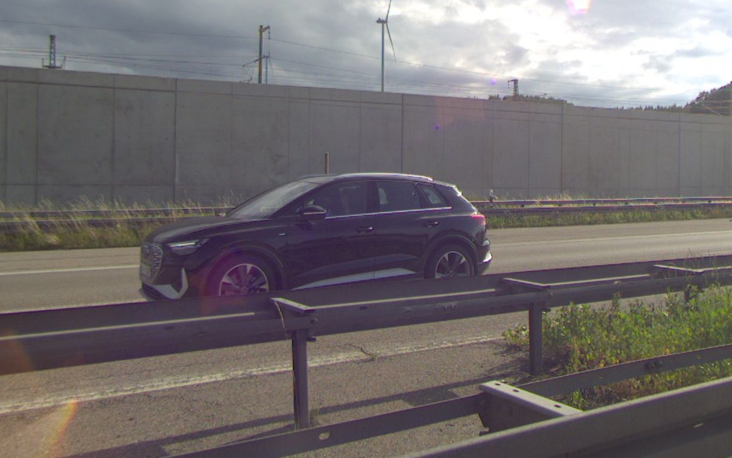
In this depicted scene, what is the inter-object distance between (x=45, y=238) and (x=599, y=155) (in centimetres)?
2849

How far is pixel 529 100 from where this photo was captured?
32.4m

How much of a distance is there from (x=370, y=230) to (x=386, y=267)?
0.48 metres

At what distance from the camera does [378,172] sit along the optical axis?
92.8ft

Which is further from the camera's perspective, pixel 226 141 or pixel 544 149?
pixel 544 149

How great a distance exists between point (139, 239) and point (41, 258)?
4.79m

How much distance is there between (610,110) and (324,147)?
18.0 meters

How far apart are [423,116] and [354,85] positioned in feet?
12.6

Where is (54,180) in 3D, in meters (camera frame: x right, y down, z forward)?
(-10.55, -1.59, 21.90)

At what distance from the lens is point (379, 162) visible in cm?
2822

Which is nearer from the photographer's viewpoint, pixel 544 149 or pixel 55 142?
pixel 55 142

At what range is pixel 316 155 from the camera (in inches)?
1050

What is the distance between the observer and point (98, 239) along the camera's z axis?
16.8 m

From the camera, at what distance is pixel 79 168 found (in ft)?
73.1

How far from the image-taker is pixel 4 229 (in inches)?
647

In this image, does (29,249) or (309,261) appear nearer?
(309,261)

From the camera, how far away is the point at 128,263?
11631 mm

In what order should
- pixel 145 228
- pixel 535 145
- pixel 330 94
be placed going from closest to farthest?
pixel 145 228 → pixel 330 94 → pixel 535 145

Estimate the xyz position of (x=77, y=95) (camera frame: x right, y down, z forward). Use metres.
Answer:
(-9.96, -4.43, 22.03)

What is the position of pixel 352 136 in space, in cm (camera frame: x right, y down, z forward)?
(-55, -383, 2744)

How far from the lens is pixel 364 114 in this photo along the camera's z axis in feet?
90.7

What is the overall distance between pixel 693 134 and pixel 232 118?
96.7ft

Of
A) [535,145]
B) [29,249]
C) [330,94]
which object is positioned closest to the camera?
[29,249]
